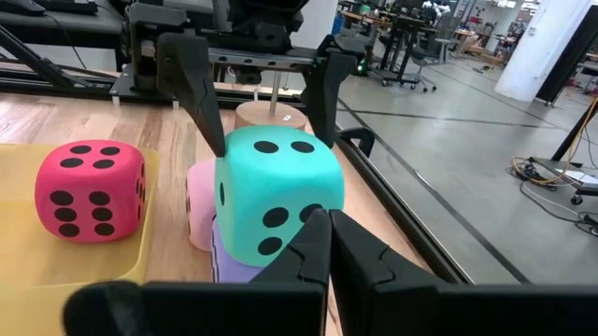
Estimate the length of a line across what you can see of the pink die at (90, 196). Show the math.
Physical span ≈ 10.2 cm
Opposite edges: (90, 140), (90, 242)
Span in the image = 242 - 140 = 102 px
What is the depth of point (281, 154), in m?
0.204
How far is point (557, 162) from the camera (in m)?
2.879
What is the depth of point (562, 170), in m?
2.752
